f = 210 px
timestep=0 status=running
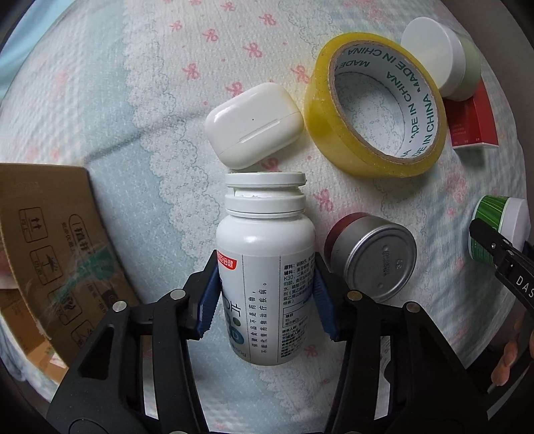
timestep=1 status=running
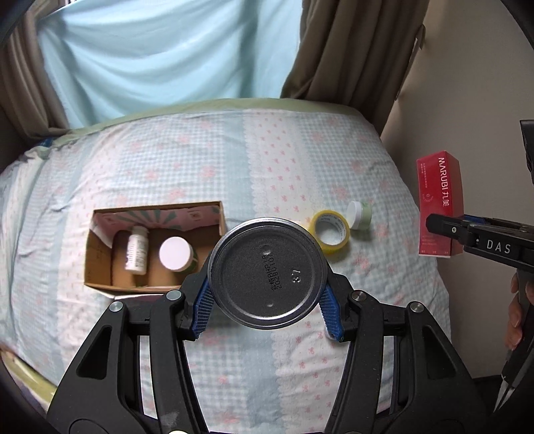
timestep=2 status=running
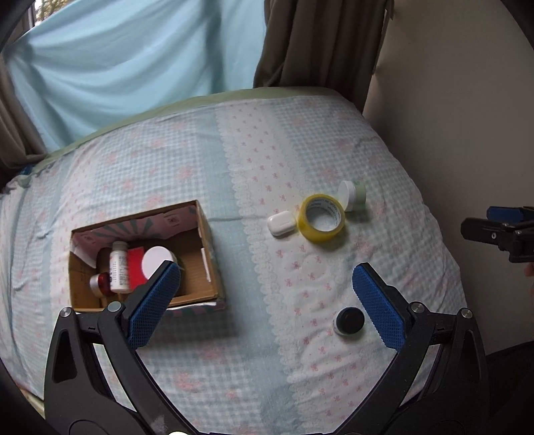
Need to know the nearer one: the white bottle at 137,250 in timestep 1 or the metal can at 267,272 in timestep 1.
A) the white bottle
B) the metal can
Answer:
B
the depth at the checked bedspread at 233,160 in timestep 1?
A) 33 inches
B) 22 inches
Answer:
B
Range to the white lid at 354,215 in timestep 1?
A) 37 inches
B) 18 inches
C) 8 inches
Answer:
B
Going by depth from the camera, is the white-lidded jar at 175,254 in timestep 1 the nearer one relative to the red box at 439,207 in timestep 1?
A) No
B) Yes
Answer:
A
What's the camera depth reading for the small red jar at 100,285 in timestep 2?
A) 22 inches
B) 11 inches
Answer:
B
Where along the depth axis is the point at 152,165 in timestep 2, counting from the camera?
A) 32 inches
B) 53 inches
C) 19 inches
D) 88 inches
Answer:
C
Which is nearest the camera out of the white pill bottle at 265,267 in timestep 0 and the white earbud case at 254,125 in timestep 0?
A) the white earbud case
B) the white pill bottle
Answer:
B
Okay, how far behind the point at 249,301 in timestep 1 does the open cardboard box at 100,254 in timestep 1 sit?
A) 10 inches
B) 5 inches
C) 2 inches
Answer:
A
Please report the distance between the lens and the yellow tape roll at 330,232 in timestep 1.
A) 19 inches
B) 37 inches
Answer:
A
